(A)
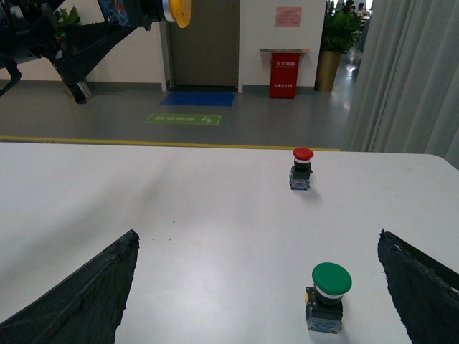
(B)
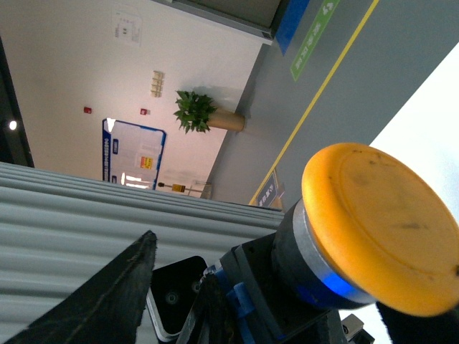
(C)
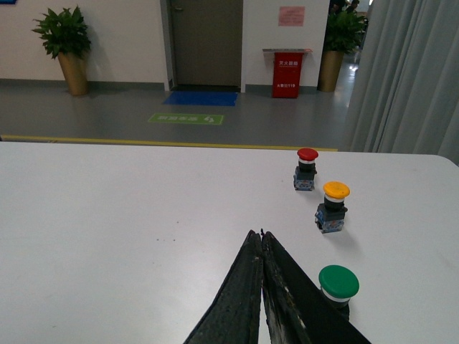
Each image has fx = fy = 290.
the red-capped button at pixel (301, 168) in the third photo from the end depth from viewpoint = 20.6 in.
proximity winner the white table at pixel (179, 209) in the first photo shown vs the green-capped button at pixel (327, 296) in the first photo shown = The green-capped button.
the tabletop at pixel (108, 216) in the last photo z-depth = 18.7 in.
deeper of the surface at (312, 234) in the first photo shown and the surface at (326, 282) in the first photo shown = The surface at (312, 234) in the first photo shown.
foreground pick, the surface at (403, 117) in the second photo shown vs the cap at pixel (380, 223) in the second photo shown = The cap at pixel (380, 223) in the second photo shown.
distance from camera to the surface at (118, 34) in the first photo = 11.8 in.
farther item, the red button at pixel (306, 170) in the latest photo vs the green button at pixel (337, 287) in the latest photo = The red button.
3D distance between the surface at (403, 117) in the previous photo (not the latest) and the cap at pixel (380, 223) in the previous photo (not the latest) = 18.7 in.
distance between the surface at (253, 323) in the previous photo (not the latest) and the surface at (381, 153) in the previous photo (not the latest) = 2.4 in.
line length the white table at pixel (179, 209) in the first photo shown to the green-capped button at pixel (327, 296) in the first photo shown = 11.6 in.
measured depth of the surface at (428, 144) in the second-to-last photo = 15.6 in.
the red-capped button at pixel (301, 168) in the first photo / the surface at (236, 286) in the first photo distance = 10.1 in.
